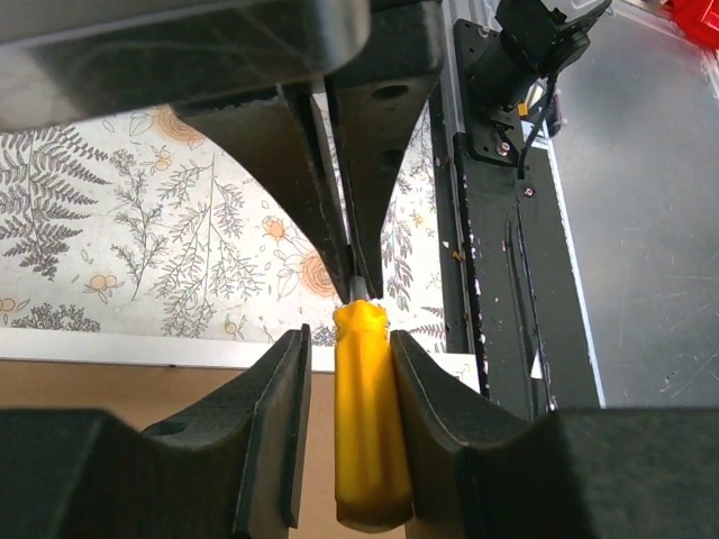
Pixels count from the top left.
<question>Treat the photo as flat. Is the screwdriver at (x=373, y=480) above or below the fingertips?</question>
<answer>below</answer>
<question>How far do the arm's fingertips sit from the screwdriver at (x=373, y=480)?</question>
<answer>5.8 cm</answer>
